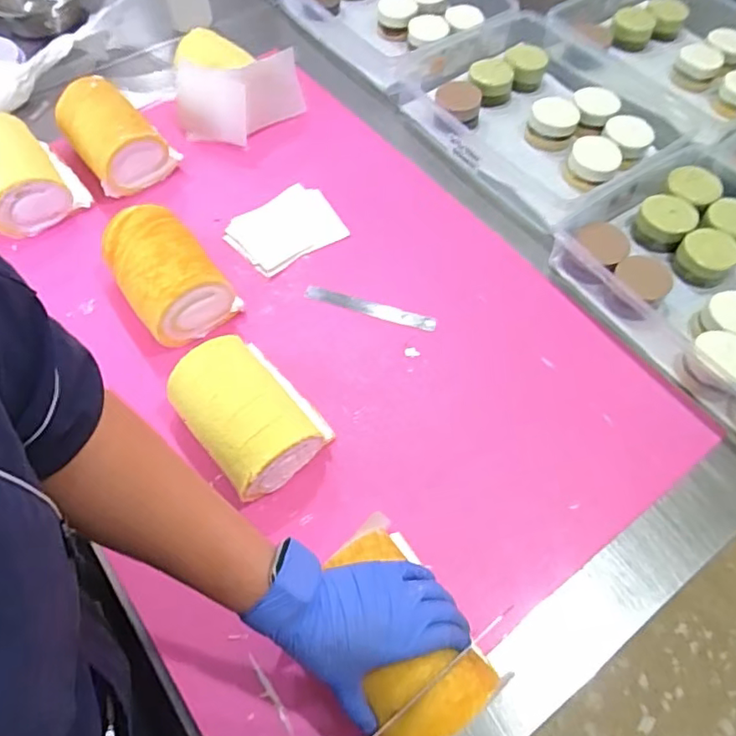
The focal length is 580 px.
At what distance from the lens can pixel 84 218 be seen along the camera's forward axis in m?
0.777

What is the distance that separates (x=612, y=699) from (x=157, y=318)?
1121 millimetres

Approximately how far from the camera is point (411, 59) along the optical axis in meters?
0.873

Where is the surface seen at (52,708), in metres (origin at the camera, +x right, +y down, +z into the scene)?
(-0.136, 0.146, 0.246)

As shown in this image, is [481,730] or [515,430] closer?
[481,730]

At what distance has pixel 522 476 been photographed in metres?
0.616

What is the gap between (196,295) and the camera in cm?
63.1

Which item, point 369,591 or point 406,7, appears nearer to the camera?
point 369,591

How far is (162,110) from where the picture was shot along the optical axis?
0.858 meters

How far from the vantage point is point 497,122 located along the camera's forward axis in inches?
34.97

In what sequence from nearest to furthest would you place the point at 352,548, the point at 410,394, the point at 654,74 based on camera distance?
the point at 352,548 < the point at 410,394 < the point at 654,74

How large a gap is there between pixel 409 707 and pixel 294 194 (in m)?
0.634

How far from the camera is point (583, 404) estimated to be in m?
0.656

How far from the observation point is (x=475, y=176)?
0.830 metres

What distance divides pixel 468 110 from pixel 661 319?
40.6 centimetres

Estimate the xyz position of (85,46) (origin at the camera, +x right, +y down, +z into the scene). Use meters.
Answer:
(-0.441, -0.501, 0.908)

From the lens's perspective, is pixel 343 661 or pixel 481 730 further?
pixel 481 730

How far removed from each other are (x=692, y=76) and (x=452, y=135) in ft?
1.357

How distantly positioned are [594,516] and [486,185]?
1.544ft

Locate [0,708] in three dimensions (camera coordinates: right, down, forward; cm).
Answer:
(-13.5, 12.5, 21.0)

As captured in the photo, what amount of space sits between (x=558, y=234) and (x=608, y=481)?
1.017 feet

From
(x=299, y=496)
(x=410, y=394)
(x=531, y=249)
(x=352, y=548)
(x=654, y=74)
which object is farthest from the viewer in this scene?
(x=654, y=74)

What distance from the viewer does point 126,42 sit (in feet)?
3.117
